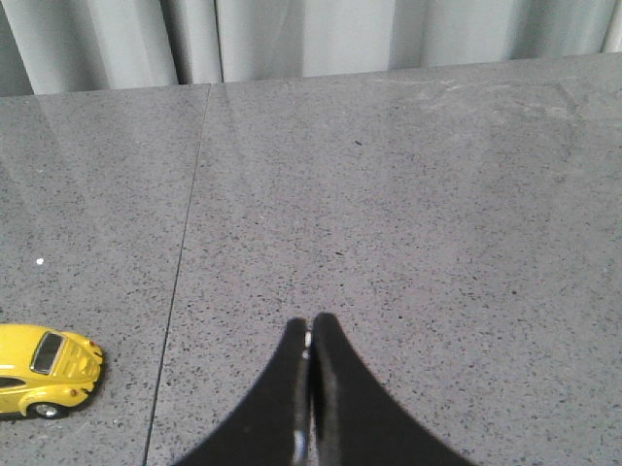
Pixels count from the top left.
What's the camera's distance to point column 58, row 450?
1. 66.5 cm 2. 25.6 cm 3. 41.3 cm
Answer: 2
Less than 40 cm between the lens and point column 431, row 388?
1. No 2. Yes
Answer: 2
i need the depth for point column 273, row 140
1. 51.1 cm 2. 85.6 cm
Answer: 1
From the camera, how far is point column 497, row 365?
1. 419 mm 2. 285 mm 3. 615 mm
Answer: 2
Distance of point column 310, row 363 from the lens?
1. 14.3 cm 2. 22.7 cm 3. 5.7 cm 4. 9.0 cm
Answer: 4
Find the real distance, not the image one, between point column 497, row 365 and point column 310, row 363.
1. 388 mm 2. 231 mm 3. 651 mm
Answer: 2
